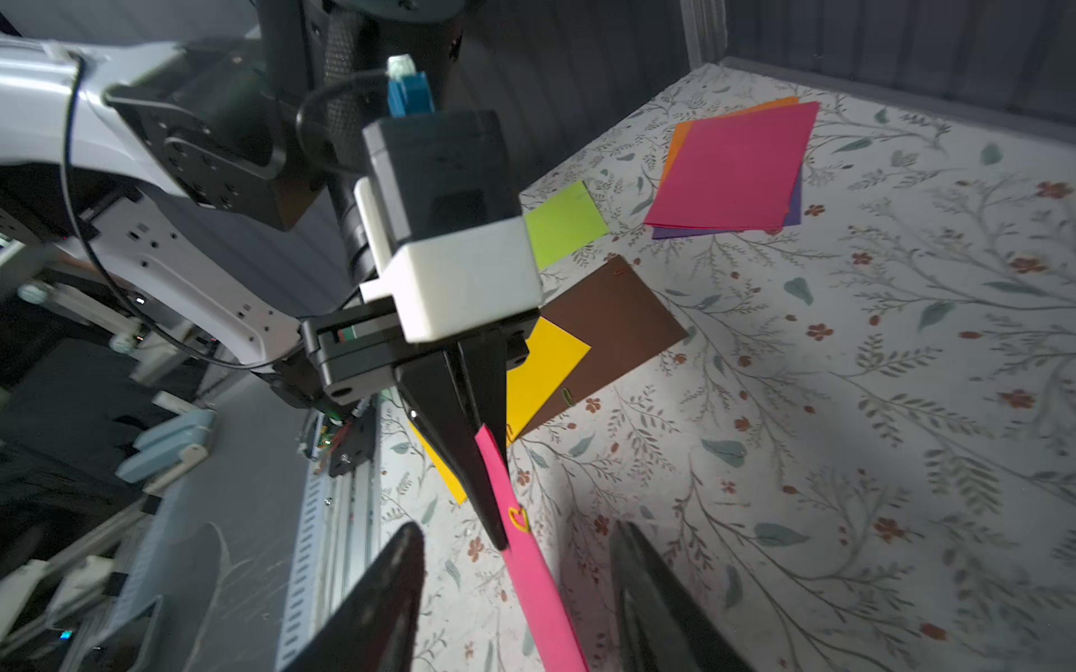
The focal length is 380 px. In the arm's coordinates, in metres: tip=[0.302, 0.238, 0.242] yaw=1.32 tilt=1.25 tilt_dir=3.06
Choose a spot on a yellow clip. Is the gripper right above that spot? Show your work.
Yellow clip: at (513, 512)
Where the gripper would land: (678, 644)
Gap right in the picture ≈ -0.026 m
Gap up in the picture ≈ 0.023 m
Picture right, in the arm's axes = (cos(yaw), sin(yaw)) = (cos(1.32), sin(1.32)) = (0.248, 0.969)
Picture up, in the arm's axes = (-sin(yaw), cos(yaw)) = (-0.969, 0.248)
Move = gap right × picture right + gap up × picture up = -0.026 × (0.248, 0.969) + 0.023 × (-0.969, 0.248) = (-0.029, -0.019) m
Target = tip + move = (0.302, 0.238) + (-0.029, -0.019) = (0.273, 0.219) m
Length of the move = √((-0.029)² + (-0.019)²) = 0.035 m
Lined up (within 0.02 m)? 0.035 ≥ 0.02, so no
